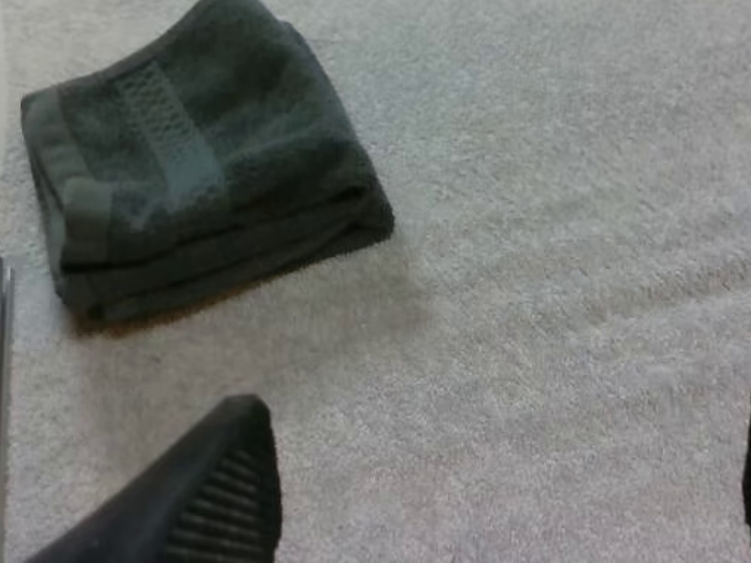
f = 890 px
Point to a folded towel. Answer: (200, 160)
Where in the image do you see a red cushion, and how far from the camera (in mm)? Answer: I can't see the red cushion here.
